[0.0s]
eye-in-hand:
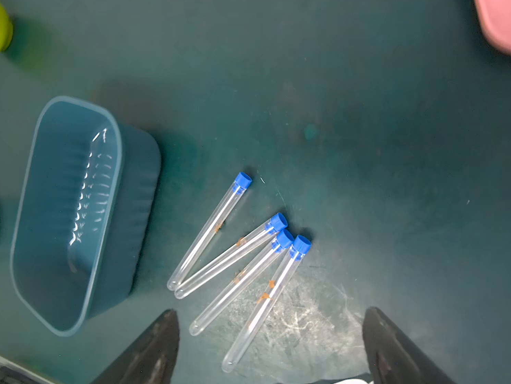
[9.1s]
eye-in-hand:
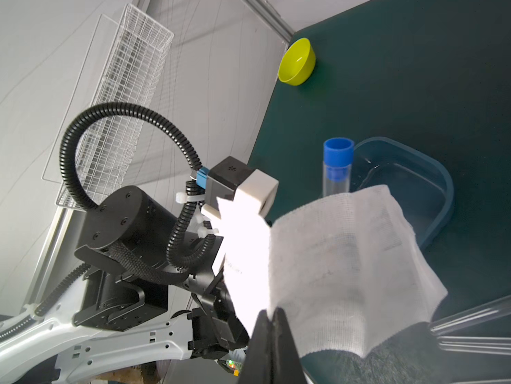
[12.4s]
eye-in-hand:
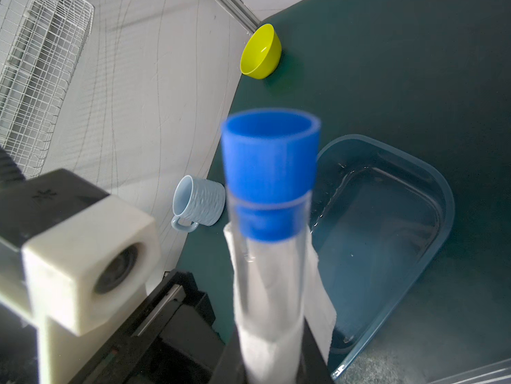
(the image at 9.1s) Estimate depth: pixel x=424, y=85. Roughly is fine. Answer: 374 millimetres from the camera.
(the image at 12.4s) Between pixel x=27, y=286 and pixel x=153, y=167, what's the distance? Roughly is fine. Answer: They're about 559 millimetres apart.
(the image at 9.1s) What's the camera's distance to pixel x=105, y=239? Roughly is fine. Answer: Looks like 188 millimetres.
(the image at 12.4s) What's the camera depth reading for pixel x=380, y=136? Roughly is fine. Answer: It's 312 millimetres away.
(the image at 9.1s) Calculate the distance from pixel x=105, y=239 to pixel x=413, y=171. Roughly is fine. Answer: 402 millimetres or so.
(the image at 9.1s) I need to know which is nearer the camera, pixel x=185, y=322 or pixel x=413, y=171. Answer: Pixel x=413, y=171, by the look of it.
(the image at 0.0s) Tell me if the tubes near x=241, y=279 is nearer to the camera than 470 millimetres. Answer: yes
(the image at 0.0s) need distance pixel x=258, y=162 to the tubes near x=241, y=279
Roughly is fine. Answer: ~120 millimetres
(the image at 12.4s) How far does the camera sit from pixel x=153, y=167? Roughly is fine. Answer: Maybe 603 millimetres.
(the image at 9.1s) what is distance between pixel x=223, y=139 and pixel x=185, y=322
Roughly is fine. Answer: I'd say 477 millimetres.
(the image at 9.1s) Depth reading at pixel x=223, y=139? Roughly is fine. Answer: Maybe 719 millimetres.
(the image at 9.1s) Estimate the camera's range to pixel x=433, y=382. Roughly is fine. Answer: About 267 millimetres from the camera.
